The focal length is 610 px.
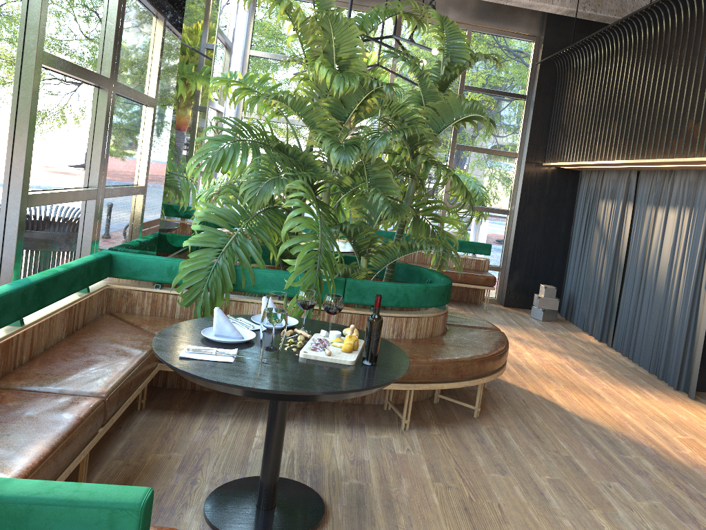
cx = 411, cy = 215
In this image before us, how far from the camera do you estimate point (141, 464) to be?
2.98 metres

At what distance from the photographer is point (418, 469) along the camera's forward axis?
10.9ft

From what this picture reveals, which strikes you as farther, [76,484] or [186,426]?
[186,426]

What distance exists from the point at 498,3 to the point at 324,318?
212 inches

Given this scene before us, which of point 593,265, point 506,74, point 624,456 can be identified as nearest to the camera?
point 624,456

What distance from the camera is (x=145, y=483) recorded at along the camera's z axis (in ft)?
9.26

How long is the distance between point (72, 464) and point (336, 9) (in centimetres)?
363

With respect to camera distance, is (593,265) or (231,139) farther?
(593,265)

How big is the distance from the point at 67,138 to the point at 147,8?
1.01 m

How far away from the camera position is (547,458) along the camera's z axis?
3710mm

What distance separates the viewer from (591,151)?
7068 millimetres

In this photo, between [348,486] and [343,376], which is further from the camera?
[348,486]

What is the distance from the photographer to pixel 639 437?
427 cm

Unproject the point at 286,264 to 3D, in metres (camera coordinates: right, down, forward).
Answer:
(-1.03, 0.40, 5.04)

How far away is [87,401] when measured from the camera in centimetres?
250

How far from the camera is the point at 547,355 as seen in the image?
6.18 meters

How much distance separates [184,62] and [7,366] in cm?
220

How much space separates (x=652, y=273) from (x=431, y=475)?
3.91m

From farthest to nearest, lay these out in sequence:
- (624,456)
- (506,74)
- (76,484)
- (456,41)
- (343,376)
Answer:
(506,74)
(456,41)
(624,456)
(343,376)
(76,484)

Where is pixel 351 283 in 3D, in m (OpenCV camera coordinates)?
(-0.40, 0.45, 4.09)

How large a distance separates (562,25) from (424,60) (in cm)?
359

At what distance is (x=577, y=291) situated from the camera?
26.3 ft

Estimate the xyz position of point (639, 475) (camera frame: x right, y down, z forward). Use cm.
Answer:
(136, 155, 365)
